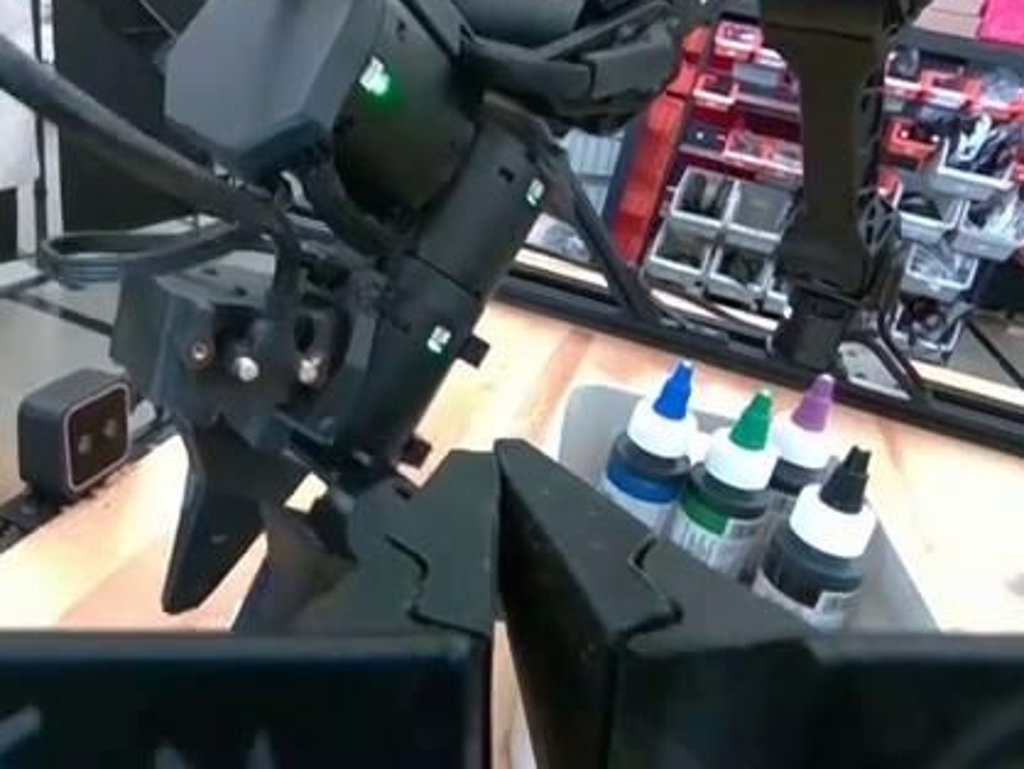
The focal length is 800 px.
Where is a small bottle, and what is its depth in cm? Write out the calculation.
Location: (812, 574)
Edge pixels: (793, 515), (867, 552)
Span in the image = sqrt((867 - 793)^2 + (552 - 515)^2) = 83 px
Actual span ≈ 3.0 cm
Distance = focal length * actual span / span in the image = 800 * 3.0 / 83 = 28.9 cm
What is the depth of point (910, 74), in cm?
194.1
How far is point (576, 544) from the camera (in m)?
0.073
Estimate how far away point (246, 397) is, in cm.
22.0
